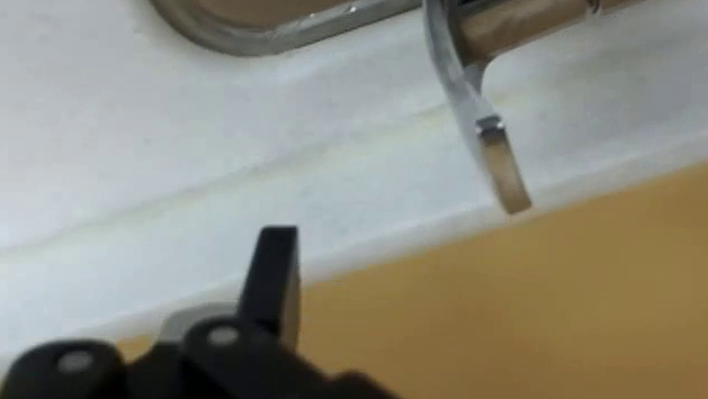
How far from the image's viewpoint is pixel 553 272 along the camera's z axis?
0.955 ft

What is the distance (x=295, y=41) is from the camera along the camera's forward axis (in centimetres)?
30.8

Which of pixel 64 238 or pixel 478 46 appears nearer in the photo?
pixel 478 46

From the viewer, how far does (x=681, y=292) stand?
0.276 meters

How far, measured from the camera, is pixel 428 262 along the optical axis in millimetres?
306

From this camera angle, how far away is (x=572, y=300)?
28.5 cm

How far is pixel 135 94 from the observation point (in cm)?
30.8

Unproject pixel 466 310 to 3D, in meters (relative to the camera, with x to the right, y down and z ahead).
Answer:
(0.040, 0.040, 0.295)

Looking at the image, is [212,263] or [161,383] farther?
[212,263]

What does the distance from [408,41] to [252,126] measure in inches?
2.77

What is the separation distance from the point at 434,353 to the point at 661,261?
8.5 centimetres

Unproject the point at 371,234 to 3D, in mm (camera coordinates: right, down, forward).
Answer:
(7, 13, 314)

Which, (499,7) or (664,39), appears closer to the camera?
(499,7)

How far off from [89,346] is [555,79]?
0.795 feet

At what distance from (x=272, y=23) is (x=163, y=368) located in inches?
8.19

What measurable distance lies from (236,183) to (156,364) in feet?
0.742

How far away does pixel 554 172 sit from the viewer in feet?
0.992

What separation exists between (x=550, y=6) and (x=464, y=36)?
0.025 metres

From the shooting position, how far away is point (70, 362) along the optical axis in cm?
10.7

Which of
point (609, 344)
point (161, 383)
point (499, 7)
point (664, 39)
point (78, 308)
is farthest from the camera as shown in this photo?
point (78, 308)

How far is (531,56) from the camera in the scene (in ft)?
1.046

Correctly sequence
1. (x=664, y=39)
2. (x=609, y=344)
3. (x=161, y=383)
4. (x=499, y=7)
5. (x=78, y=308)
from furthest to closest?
(x=78, y=308)
(x=664, y=39)
(x=609, y=344)
(x=499, y=7)
(x=161, y=383)

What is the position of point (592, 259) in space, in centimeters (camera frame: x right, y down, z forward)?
(8.4, 2.1, 28.9)
